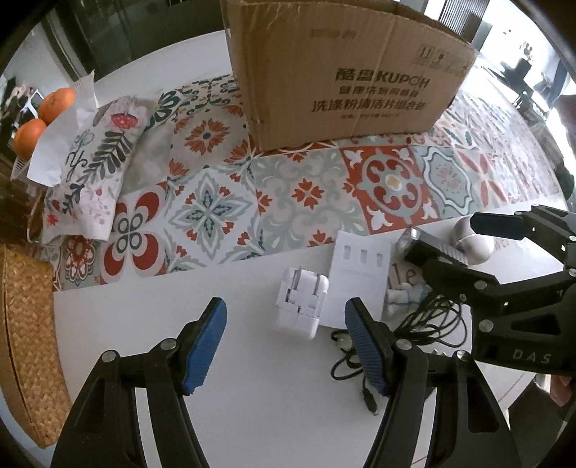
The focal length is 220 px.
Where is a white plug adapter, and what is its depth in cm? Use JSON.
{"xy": [301, 308], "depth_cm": 12.7}
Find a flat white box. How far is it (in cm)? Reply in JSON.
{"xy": [358, 277], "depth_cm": 16.0}
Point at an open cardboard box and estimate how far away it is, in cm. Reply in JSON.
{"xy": [342, 72], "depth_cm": 12.4}
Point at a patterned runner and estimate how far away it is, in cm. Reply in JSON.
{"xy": [306, 190], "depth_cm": 19.8}
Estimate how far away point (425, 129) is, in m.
0.214
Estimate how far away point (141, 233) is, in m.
0.187
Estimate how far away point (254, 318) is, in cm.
16.7
